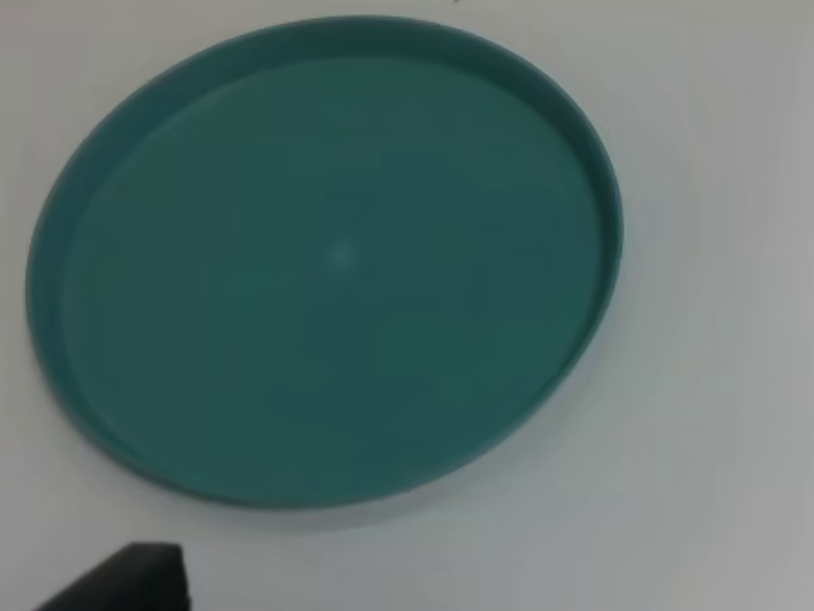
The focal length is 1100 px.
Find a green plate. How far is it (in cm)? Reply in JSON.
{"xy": [327, 256], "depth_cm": 43.5}
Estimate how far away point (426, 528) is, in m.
0.38
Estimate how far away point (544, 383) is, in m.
0.40
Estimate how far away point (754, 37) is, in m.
0.49
